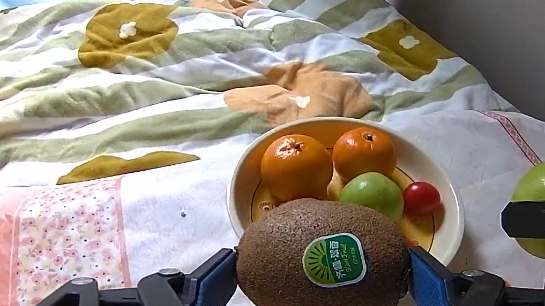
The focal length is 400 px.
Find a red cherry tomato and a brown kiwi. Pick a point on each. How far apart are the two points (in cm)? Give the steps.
Red cherry tomato: pixel (422, 198), depth: about 34.1 cm
Brown kiwi: pixel (323, 270), depth: about 12.6 cm
Offset across the image: about 8.8 cm
Depth offset = 34.1 - 12.6 = 21.5 cm
Straight-line distance = sqrt(offset across the image^2 + depth offset^2) = sqrt(8.8^2 + 21.5^2) = 23.2 cm
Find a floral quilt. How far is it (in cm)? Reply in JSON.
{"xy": [141, 62], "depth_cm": 78.8}
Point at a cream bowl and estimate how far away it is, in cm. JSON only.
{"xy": [452, 217], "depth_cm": 33.1}
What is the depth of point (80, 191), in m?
0.34
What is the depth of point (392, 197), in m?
0.31
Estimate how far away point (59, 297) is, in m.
0.08
